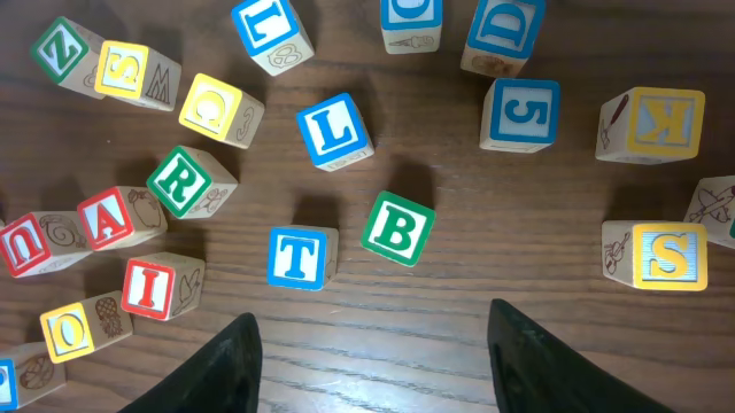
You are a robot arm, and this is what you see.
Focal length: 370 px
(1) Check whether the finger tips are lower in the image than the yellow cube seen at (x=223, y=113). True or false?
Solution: true
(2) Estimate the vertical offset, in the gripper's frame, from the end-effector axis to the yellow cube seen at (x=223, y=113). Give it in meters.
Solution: 0.03 m up
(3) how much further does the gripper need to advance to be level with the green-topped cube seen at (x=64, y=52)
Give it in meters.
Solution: about 0.16 m
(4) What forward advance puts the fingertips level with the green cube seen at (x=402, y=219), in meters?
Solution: about 0.09 m
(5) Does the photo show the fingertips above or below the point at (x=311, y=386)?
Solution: above
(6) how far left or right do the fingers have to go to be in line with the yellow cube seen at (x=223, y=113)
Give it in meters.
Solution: 0.08 m to the left
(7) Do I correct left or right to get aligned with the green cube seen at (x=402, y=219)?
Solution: right
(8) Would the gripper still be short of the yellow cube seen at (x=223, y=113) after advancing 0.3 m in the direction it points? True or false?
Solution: false
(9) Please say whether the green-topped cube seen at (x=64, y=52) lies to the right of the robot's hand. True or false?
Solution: false
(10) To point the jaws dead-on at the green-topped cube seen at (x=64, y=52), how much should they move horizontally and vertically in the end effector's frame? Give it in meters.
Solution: 0.17 m to the left / 0.06 m up
